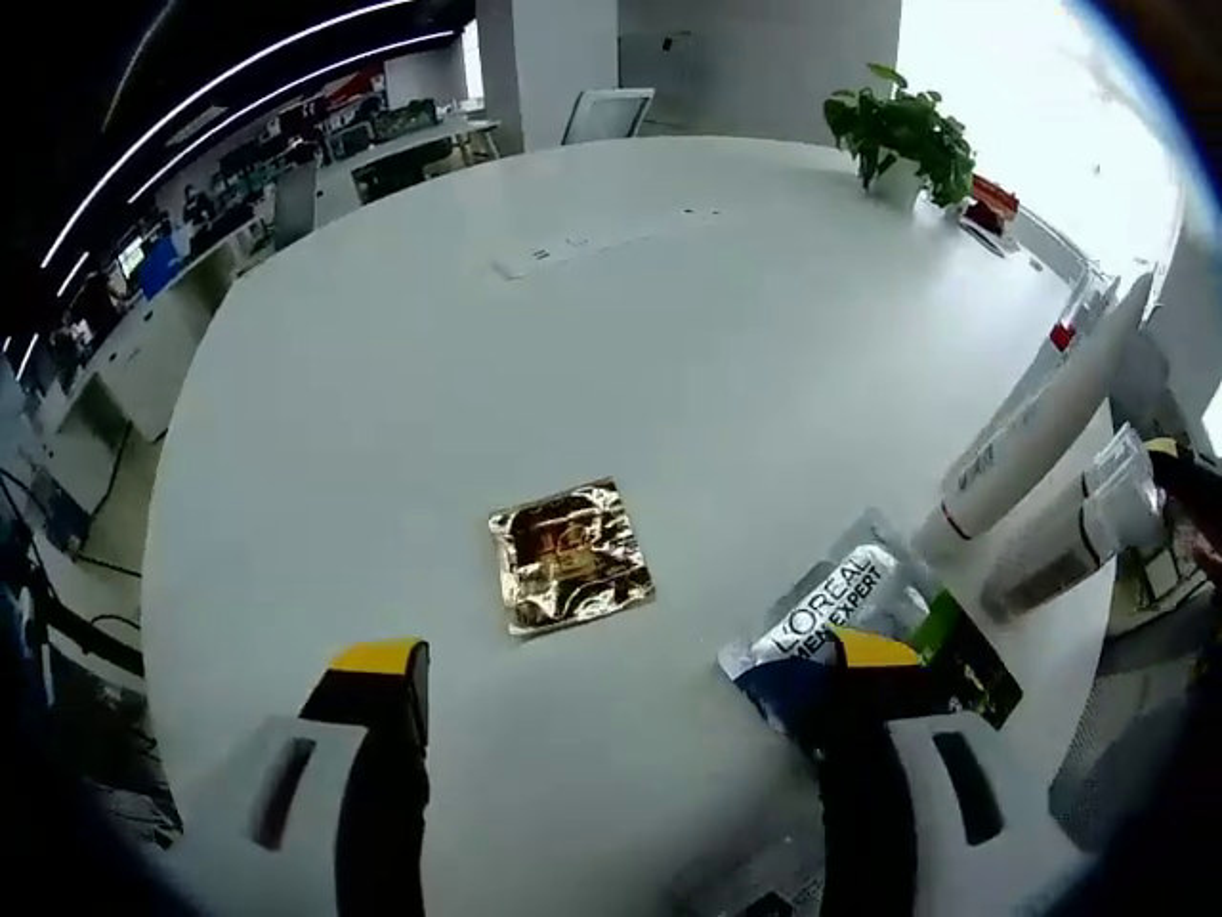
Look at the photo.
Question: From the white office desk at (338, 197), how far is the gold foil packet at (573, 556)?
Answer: about 2149 mm

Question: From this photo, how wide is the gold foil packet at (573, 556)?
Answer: about 63 mm

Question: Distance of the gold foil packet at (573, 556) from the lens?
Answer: about 176 mm

